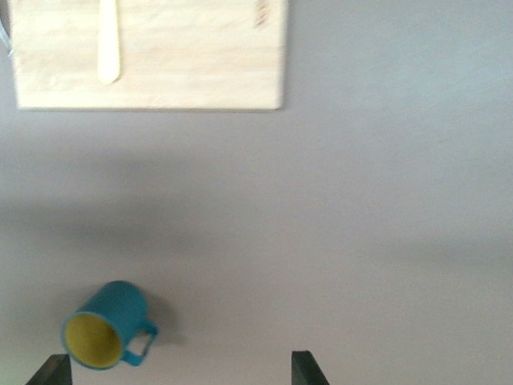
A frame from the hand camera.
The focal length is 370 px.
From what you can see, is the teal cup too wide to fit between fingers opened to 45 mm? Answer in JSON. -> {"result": true}
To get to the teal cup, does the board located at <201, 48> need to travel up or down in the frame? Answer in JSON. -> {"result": "down"}
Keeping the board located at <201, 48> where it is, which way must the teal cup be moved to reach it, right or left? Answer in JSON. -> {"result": "right"}
